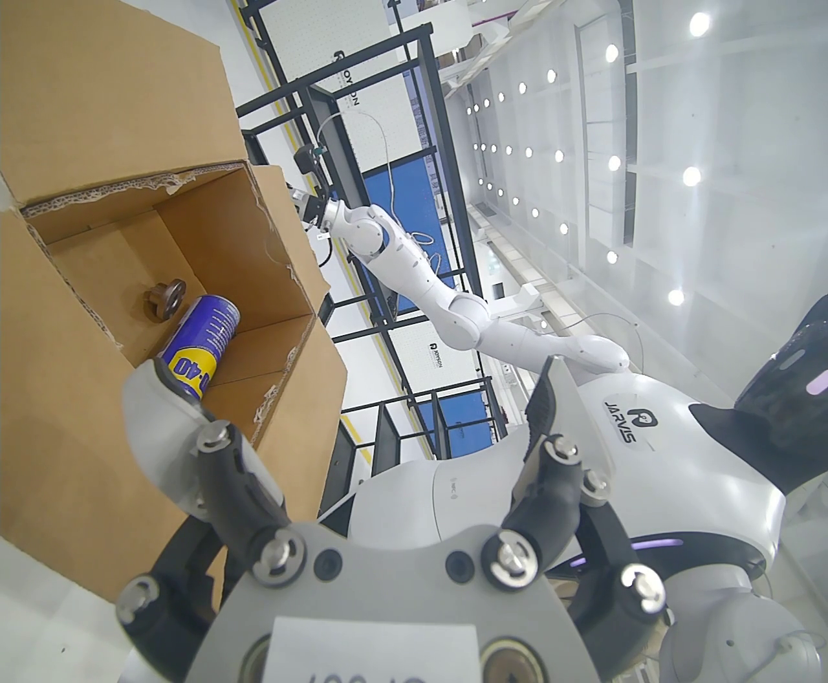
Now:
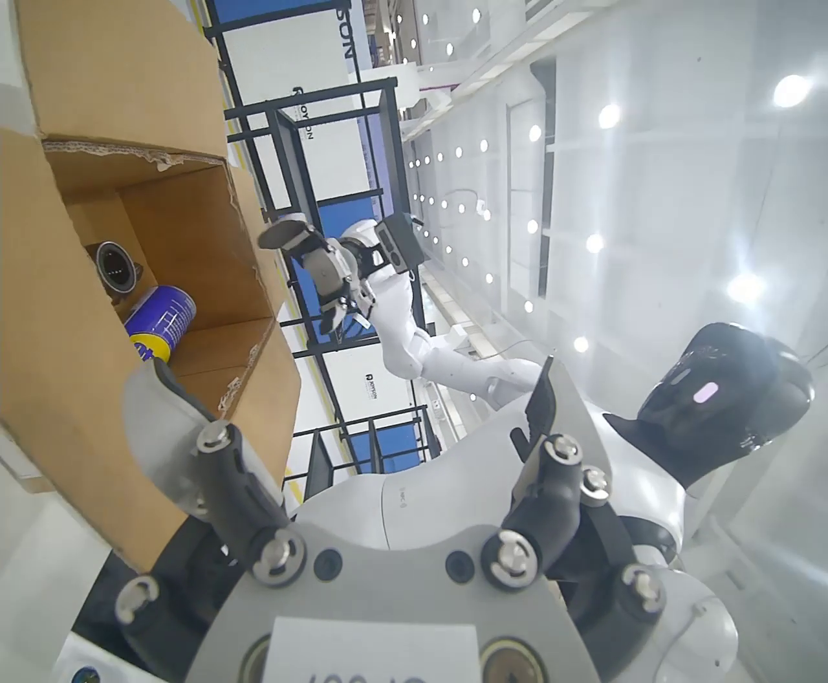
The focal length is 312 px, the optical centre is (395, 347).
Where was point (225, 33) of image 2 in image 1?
[262, 10]
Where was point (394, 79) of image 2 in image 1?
[429, 25]
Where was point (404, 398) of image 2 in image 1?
[470, 365]
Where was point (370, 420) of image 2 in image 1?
[433, 393]
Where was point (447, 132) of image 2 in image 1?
[507, 67]
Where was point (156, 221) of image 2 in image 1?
[194, 232]
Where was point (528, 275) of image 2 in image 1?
[610, 221]
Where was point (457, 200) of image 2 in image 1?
[523, 143]
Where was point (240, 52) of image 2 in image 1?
[279, 26]
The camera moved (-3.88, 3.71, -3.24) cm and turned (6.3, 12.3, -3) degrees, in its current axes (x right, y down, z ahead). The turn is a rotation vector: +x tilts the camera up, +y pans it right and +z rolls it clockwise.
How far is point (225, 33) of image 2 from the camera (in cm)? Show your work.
Match in image 1: (262, 10)
Lens distortion: too large to triangulate
Depth ≈ 219.5 cm
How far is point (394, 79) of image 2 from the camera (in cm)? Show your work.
Match in image 1: (429, 25)
Lens distortion: too large to triangulate
Depth ≈ 79.6 cm
